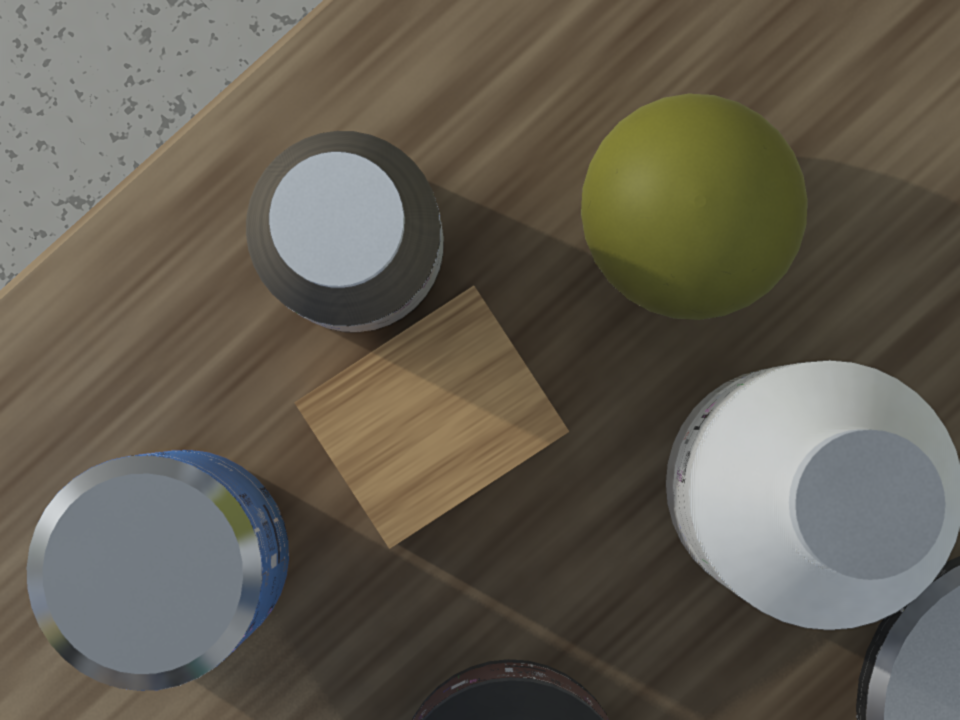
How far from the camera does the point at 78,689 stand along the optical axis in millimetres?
1022

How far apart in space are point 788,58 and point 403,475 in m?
0.153

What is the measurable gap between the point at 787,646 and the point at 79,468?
188 millimetres

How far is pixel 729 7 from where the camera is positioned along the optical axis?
102.5cm

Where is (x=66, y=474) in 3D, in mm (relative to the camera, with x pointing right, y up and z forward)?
(-107, -30, 1023)

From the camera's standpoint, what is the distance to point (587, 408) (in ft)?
3.358

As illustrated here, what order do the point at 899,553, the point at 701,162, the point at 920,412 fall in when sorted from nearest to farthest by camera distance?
the point at 899,553, the point at 920,412, the point at 701,162

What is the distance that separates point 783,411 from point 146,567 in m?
0.147

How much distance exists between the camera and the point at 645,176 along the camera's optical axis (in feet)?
3.187

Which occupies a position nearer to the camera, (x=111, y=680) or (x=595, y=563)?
(x=111, y=680)

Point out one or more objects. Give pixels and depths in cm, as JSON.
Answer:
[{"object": "can", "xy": [156, 567], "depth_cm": 88.9}]

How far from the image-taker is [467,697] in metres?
0.939

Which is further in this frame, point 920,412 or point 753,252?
point 753,252

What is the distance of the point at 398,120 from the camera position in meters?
1.024

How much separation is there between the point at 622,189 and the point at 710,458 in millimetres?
115

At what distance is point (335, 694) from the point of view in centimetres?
102.2

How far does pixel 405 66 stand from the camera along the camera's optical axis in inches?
40.34

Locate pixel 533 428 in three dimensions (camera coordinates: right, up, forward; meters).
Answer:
(0.013, -0.017, 0.974)
